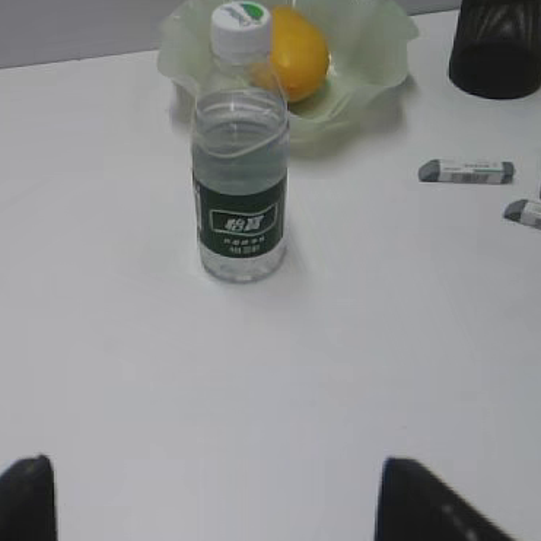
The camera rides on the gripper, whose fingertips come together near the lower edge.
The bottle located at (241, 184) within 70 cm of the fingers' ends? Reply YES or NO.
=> YES
